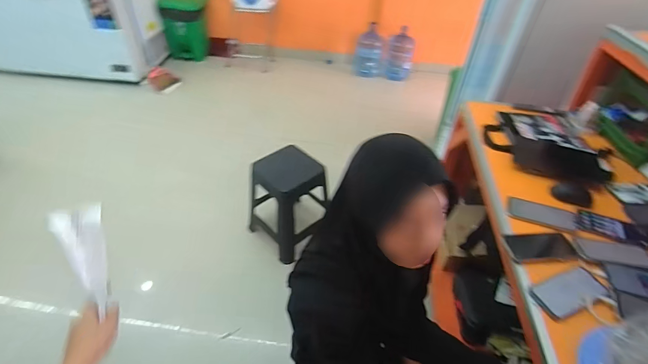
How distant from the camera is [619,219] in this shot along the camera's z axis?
0.896 meters

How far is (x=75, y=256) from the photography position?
52.2 cm

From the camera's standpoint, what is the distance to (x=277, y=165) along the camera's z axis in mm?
1675

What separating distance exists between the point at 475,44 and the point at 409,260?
1.798 m

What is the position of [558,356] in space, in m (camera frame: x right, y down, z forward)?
(0.443, 0.329, 0.645)

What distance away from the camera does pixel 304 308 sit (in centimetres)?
79.4

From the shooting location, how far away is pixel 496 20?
1.750 metres

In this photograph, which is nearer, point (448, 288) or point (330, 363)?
point (330, 363)

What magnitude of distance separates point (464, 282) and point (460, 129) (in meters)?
0.640

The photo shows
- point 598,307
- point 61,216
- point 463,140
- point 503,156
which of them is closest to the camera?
point 61,216

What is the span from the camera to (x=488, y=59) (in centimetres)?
188.5

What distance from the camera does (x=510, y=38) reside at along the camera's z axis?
141.5 centimetres

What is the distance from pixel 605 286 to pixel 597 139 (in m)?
0.678

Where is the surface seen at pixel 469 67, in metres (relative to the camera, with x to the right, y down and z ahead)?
(0.867, -0.679, 2.031)

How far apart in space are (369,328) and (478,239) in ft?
3.005

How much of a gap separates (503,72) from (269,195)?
1.204 m

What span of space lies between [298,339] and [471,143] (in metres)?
0.854

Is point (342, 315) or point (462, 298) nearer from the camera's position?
point (342, 315)

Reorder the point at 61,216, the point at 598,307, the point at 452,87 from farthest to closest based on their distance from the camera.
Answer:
the point at 452,87 → the point at 598,307 → the point at 61,216

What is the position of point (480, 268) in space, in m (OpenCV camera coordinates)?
(0.663, 0.367, 1.446)

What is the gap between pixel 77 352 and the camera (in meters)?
0.480

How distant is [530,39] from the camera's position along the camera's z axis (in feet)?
4.550

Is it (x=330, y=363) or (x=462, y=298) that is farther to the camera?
(x=462, y=298)
